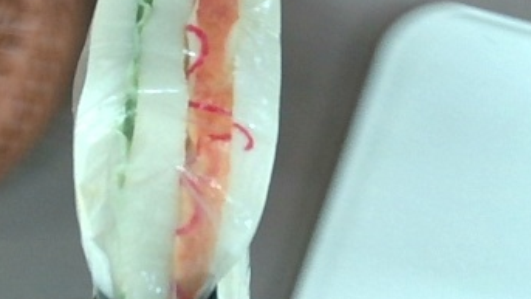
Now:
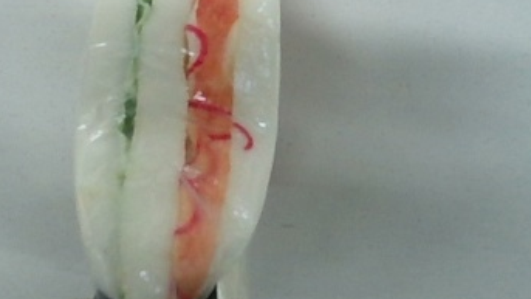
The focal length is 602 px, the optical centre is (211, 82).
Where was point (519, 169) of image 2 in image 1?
out of view
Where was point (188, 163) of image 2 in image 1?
moved
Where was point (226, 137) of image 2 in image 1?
moved
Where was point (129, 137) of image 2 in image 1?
moved
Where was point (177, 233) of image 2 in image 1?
moved
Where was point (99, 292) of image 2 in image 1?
on the gripper
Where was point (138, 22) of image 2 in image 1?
moved
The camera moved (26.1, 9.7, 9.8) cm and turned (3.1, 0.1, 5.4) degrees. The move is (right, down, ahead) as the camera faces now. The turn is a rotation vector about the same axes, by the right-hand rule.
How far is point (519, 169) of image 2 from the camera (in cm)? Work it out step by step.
Match in image 1: out of view, so can't triangulate
Depth ≈ 24.2 cm
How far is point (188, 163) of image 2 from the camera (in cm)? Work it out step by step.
Match in image 1: it moved, so can't triangulate
Depth ≈ 14.8 cm
